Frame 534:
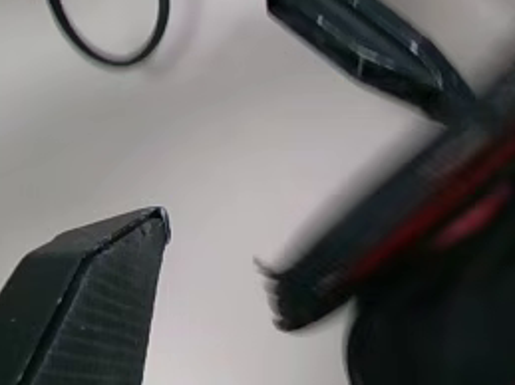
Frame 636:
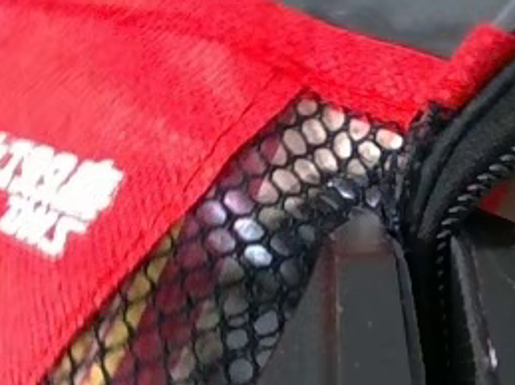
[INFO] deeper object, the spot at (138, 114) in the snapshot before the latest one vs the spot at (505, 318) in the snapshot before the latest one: spot at (138, 114) in the snapshot before the latest one
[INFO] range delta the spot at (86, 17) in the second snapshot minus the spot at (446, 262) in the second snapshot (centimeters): 6.0
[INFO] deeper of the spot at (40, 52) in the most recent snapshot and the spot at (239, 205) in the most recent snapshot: spot at (40, 52) in the most recent snapshot
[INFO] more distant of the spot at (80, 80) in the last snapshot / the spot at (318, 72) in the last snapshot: spot at (80, 80) in the last snapshot
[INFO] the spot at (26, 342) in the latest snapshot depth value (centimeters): 11.4
